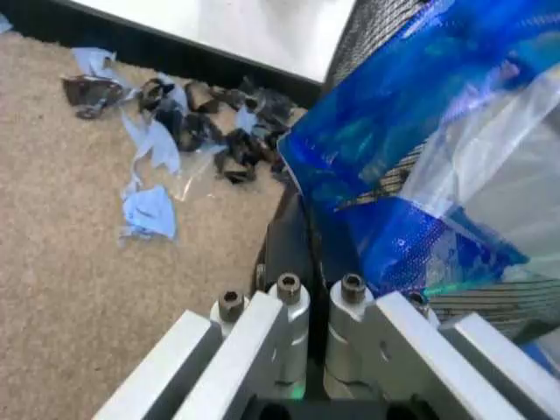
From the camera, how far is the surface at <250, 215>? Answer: 39.1 cm
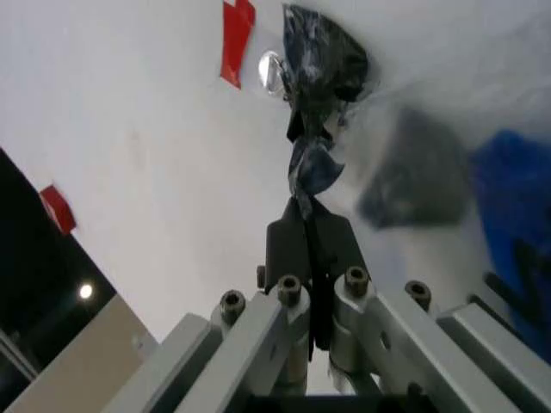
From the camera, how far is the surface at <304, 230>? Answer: 12.6 cm
